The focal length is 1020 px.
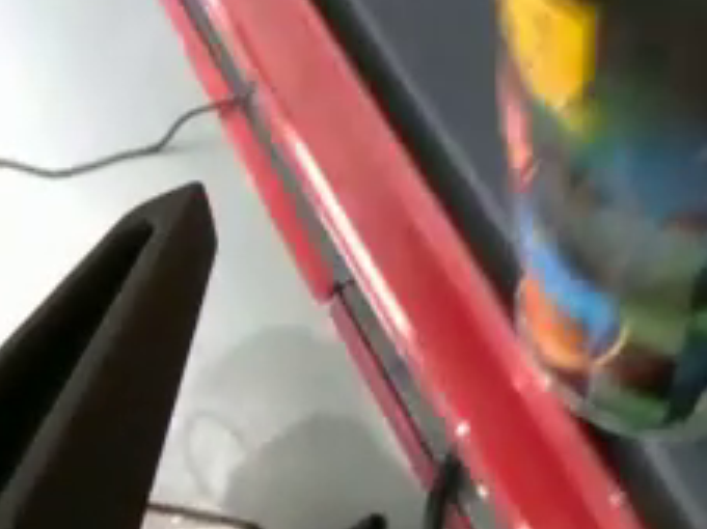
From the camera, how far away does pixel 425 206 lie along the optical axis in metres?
0.257

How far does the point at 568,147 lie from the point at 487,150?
137 mm

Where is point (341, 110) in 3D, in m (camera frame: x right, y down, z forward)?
(-0.002, -0.042, 0.284)

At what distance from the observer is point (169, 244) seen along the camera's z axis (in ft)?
0.373

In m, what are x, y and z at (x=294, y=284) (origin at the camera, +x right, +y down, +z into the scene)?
(-0.064, 0.025, 1.250)

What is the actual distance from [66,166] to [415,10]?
1.203 m

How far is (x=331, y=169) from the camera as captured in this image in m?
0.298

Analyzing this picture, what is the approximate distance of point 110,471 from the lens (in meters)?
0.099

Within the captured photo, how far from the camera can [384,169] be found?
0.270 m

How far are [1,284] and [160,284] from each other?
1341 mm

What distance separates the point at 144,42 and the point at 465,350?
4.246 ft

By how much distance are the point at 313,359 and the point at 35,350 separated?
110.7 centimetres

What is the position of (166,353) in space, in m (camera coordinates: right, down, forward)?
(-0.019, 0.009, 0.113)

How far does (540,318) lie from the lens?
186 millimetres

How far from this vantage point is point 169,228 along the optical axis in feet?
0.376

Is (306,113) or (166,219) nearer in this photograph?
(166,219)

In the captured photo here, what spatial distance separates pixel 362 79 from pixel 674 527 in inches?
5.59

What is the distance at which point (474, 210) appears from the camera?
24.9cm

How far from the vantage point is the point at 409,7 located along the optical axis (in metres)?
0.282
